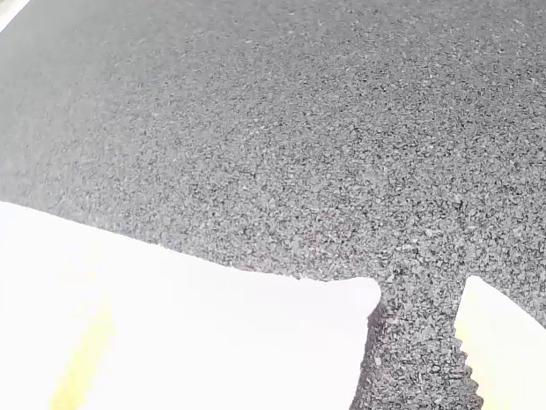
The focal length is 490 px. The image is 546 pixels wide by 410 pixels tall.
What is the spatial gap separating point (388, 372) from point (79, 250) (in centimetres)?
15.8

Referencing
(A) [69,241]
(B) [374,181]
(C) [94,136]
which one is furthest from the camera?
(C) [94,136]

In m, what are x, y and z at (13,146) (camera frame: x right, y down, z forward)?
(-0.202, -0.046, 0.325)

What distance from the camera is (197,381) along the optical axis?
157 mm

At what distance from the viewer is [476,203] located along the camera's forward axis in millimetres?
157

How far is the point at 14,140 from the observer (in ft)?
1.086

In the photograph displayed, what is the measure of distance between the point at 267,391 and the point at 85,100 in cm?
24.7

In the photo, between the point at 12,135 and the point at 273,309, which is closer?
the point at 273,309

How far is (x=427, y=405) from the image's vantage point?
125 millimetres

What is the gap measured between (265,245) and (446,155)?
7.6 centimetres

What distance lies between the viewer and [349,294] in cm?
15.6

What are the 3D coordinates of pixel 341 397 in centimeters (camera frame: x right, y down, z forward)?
(2.1, 5.8, 13.7)

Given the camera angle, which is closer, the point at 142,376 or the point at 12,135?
the point at 142,376

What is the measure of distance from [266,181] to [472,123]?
88mm

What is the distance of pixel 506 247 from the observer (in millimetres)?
143

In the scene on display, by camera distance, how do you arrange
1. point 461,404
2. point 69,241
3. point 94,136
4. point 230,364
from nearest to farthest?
point 461,404 < point 230,364 < point 69,241 < point 94,136

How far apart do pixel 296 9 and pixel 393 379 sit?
221 millimetres

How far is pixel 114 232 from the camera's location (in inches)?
8.59

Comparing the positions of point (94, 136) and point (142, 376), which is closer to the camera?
point (142, 376)

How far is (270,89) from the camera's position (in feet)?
0.768

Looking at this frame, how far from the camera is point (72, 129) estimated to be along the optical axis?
0.295 m

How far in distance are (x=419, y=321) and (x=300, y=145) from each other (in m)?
0.093

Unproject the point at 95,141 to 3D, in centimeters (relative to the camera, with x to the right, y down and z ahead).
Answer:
(-10.6, -3.8, 27.2)
